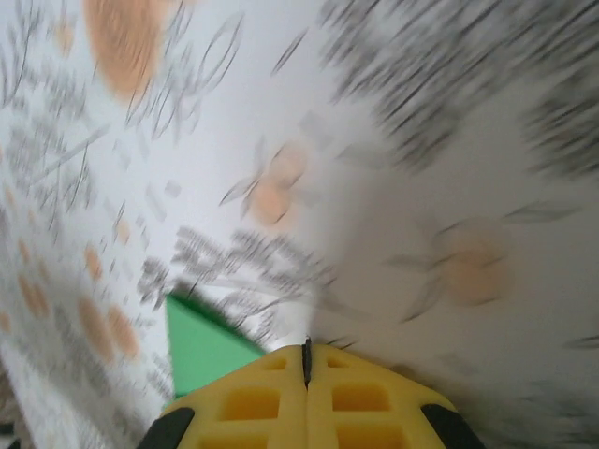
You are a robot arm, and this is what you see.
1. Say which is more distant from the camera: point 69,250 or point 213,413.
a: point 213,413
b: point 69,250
b
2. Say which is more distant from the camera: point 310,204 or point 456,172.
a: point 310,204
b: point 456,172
a
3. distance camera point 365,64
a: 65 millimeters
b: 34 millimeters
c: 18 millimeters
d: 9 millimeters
a
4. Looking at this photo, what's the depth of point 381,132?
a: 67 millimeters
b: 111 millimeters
a
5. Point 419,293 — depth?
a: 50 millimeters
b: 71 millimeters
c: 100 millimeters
b
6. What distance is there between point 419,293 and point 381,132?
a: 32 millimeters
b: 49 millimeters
a
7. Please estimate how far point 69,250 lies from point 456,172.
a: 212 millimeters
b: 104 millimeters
a
